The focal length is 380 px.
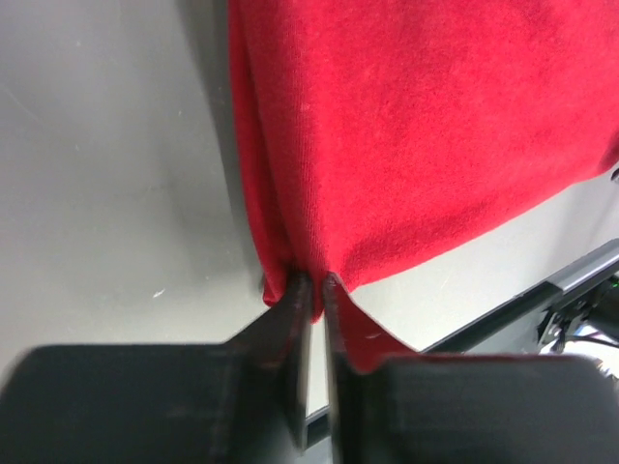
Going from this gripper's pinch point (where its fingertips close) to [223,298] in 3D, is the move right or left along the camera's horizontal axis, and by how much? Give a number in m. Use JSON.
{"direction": "left", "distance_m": 0.038}

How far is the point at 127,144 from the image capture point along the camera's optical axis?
10.5cm

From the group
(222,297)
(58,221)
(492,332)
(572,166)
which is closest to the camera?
(58,221)

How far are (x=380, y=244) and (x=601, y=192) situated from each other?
0.846 feet

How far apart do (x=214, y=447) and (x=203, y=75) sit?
101 millimetres

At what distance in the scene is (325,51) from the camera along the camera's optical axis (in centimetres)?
11.2

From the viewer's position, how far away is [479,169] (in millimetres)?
179

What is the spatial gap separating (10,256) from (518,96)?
202 mm

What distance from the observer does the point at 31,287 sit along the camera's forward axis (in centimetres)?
11.2

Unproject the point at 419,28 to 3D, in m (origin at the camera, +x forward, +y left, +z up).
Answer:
(0.127, -0.036, 0.069)

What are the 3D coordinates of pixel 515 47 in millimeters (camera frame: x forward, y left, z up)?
(155, -84, 77)

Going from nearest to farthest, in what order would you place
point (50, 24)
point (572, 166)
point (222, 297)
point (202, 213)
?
point (50, 24), point (202, 213), point (222, 297), point (572, 166)

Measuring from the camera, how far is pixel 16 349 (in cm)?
11.9

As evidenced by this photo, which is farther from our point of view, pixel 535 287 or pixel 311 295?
pixel 535 287

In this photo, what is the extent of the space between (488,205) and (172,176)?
0.16 m

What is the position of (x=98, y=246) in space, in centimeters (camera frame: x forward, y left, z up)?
(11.6, 6.7, -0.4)

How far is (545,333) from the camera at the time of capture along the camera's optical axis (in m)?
0.42

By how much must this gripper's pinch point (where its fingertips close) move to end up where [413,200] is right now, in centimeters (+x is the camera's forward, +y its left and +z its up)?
(1.6, -4.2, 3.3)

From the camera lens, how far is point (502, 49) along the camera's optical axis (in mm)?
151

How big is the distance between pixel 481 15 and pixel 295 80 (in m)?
0.08

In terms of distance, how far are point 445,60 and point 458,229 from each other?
86 millimetres

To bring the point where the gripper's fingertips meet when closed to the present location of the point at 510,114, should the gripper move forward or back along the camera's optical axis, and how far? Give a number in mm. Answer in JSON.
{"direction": "forward", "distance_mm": 24}

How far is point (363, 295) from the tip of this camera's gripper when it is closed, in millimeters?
64

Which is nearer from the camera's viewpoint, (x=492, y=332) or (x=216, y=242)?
(x=216, y=242)

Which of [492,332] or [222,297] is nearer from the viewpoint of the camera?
[222,297]

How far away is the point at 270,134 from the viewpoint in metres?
0.12

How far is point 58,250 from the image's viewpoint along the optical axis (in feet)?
0.36
